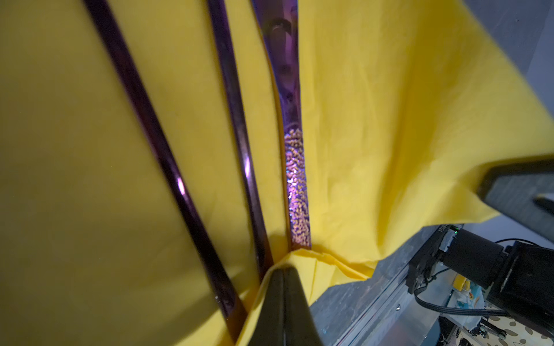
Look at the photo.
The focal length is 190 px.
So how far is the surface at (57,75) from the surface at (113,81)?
Close to 0.9 centimeters.

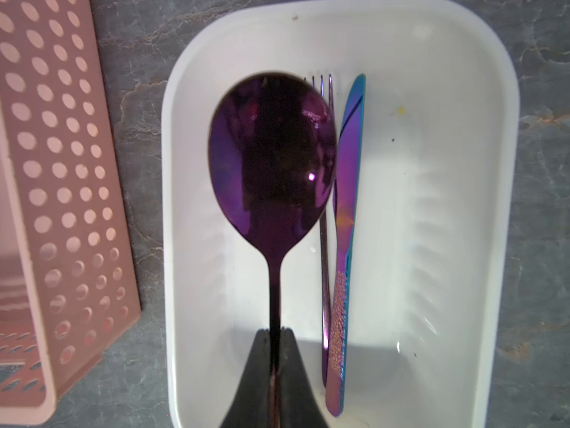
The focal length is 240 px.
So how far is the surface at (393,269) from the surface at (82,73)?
Close to 26.2 centimeters.

